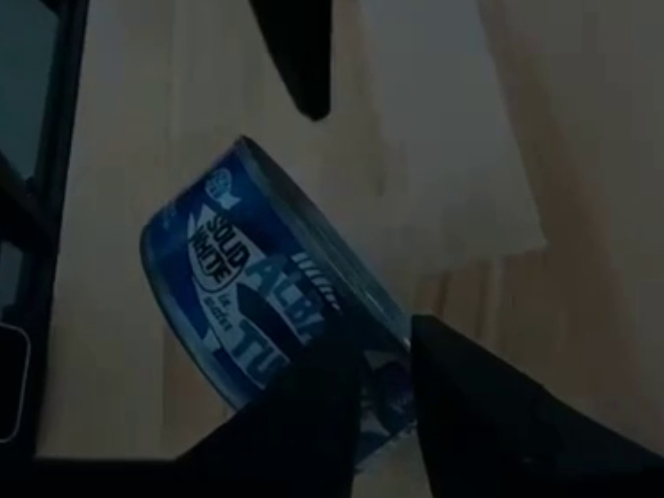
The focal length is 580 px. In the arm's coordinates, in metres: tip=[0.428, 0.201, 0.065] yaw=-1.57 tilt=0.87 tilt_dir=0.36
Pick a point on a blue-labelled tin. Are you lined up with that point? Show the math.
Blue-labelled tin: pixel (250, 265)
Going straight down, the gripper lands at: (386, 333)
Gap right in the image ≈ -0.023 m
Gap up in the image ≈ 0.012 m
Image right, in the arm's axes = (cos(yaw), sin(yaw)) = (cos(-1.57), sin(-1.57)) = (0.001, -1.000)
Image up, in the arm's axes = (-sin(yaw), cos(yaw)) = (1.000, 0.001)
Move = gap right · image right + gap up · image up = -0.023 · (0.001, -1.000) + 0.012 · (1.000, 0.001) = (0.012, 0.023) m
Target = tip + move = (0.428, 0.201) + (0.012, 0.023) = (0.440, 0.224) m
Distance to move = √(0.012² + 0.023²) = 0.026 m
Lined up (within 0.02 m)? 0.026 ≥ 0.02, so no
